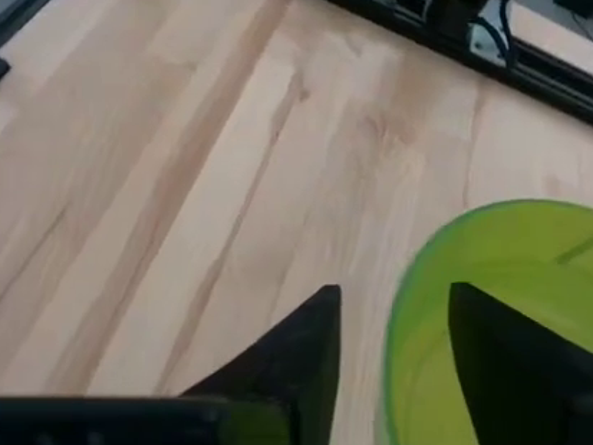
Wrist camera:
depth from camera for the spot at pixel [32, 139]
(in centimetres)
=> 36.9 centimetres.
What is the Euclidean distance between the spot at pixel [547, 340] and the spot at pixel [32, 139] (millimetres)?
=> 390 millimetres.
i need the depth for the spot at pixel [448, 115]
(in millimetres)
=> 486 millimetres.
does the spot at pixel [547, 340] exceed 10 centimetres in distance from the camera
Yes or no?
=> No.
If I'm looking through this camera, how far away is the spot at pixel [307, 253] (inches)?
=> 14.7 inches.
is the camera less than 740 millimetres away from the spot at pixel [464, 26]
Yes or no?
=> Yes.
